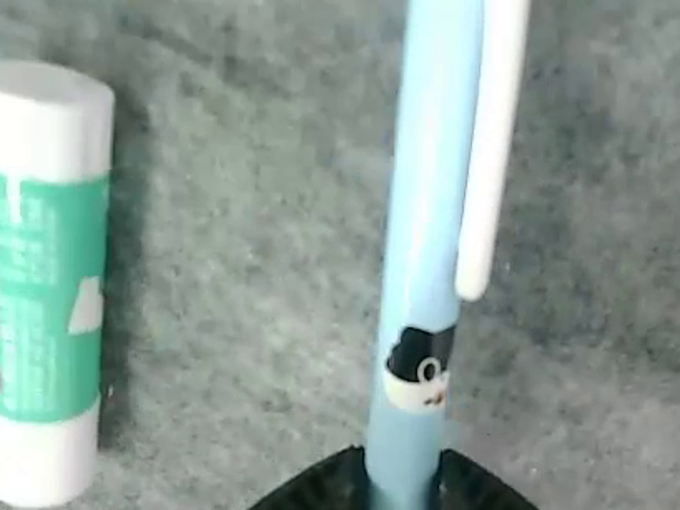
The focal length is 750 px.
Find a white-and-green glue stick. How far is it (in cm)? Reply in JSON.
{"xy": [39, 281], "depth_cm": 13.2}
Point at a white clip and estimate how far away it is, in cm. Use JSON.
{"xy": [486, 193], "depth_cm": 10.2}
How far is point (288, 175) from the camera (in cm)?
13.5
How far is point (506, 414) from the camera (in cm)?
15.7
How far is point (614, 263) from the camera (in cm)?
13.9
